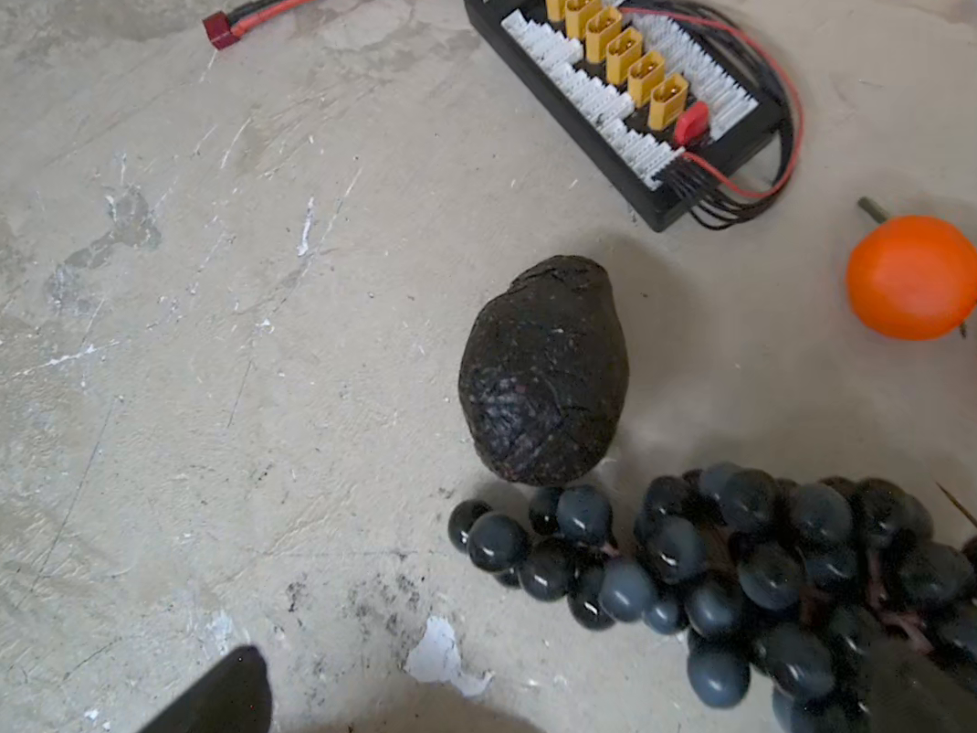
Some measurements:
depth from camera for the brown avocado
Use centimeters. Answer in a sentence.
From the lens, the brown avocado is about 19.1 centimeters away.

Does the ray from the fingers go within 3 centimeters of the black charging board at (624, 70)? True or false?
False

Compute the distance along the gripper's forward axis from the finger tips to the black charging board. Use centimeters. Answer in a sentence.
The along-axis distance from the fingertips to the black charging board works out to 21.8 centimeters.

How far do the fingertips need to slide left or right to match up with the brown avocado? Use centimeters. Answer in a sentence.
The left-right offset of the brown avocado with respect to the end effector is 0.7 centimeters to the left.

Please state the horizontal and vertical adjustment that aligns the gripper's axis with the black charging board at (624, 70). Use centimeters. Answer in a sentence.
In the gripper's own frame, pointing the fingers straight at the black charging board at (624, 70) calls for a shift of 2.4 centimeters to the right and 6.4 centimeters up.

